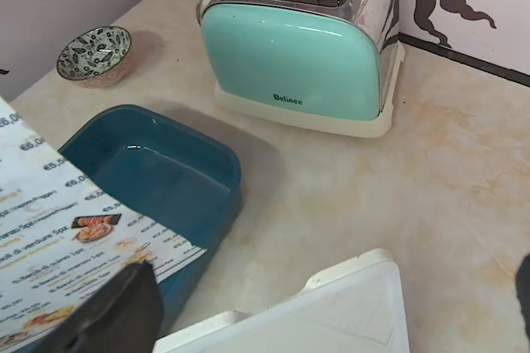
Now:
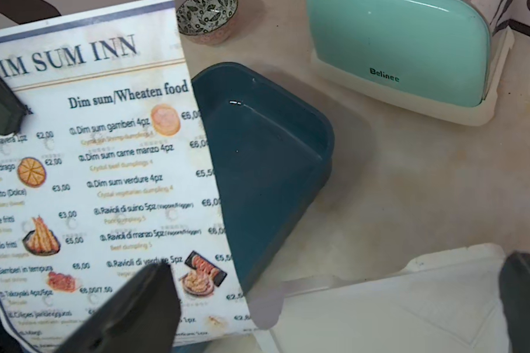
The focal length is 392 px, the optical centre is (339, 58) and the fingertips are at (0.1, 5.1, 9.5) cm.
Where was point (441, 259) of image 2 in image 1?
[336, 272]
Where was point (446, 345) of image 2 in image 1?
[360, 350]
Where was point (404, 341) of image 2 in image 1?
out of view
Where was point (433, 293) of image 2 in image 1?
[352, 303]
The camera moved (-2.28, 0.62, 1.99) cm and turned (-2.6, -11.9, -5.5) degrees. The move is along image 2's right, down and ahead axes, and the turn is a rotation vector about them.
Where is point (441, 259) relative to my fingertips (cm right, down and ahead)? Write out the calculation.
In image 1: (336, 272)
Lens distortion: small
With the camera's turn undone = (336, 272) rotated by (2.6, 11.9, 5.5) degrees = (398, 255)
Shift in x = 398 - 441 = -43 px
Pixels from centre = 398 - 339 = 59 px
Depth = (focal length · move right - pixels from centre · move ahead) / shift = (392 · (-2.28) - 59 · 1.99) / (-43) = (-893.76 - 117.41) / (-43) = -1011.17 / (-43) = 23.5 cm
Right of the camera ≈ 6.2 cm
Down from the camera ≈ 11.2 cm
Offset = (right, down, depth) - fingertips = (6.2, 11.2, 23.5) - (0.1, 5.1, 9.5) = (6.1, 6.1, 14.0) cm
Is that point where the fingertips would close? no
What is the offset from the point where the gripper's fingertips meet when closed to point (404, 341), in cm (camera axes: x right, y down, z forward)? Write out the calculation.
In image 1: out of view, so can't triangulate
Depth ≈ 27.0 cm
Right of the camera ≈ 4.5 cm
Down from the camera ≈ 18.2 cm
Offset = (right, down, depth) - fingertips = (4.5, 18.2, 27.0) - (0.1, 5.1, 9.5) = (4.4, 13.1, 17.5) cm
Is that point where the fingertips would close? no
